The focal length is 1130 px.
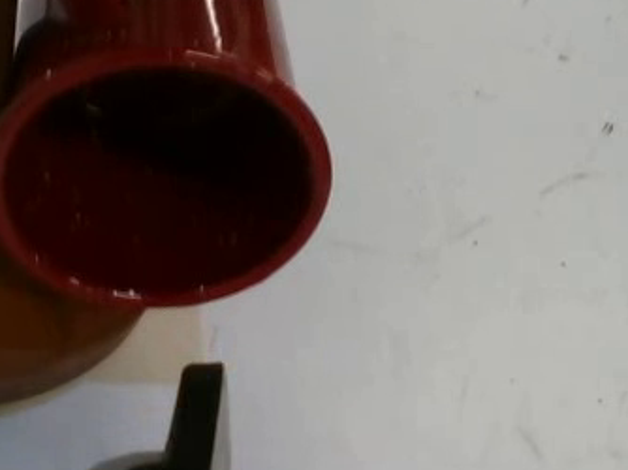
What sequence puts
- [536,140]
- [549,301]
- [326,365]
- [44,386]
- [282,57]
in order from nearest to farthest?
[282,57] → [44,386] → [326,365] → [549,301] → [536,140]

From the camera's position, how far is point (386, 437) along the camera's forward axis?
0.39 meters

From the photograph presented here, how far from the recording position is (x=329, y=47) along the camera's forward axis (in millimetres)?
527

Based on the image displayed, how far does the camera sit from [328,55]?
0.52 meters

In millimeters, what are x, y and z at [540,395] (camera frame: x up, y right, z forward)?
(-58, 82, 419)

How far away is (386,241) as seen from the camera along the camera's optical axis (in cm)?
45.2

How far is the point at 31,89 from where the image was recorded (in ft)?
0.95

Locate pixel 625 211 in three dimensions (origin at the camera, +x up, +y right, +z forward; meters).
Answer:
(0.010, 0.134, 0.498)

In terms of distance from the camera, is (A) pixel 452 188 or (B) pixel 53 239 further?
(A) pixel 452 188

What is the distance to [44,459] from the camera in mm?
353

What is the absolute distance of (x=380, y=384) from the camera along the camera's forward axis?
40.4cm

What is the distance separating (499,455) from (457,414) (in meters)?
0.02

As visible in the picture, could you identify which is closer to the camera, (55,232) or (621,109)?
(55,232)

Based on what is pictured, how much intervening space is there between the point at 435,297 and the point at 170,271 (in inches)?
4.85

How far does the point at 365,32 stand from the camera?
542 mm

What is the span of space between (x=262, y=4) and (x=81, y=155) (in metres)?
0.09

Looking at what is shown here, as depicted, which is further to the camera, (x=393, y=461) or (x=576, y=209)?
(x=576, y=209)

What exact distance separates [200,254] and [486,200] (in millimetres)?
163

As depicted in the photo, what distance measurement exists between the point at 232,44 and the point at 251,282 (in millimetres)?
83

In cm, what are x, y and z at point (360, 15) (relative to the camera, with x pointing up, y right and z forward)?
(10.6, 2.2, 54.9)

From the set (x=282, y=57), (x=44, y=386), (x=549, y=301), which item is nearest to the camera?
(x=282, y=57)

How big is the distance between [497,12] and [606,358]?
0.21 m

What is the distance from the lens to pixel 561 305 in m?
0.45
